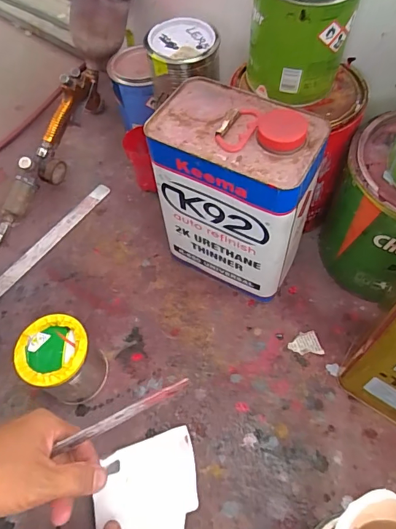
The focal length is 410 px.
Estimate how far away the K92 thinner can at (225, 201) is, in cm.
50.4
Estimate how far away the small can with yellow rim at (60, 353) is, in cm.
48.4
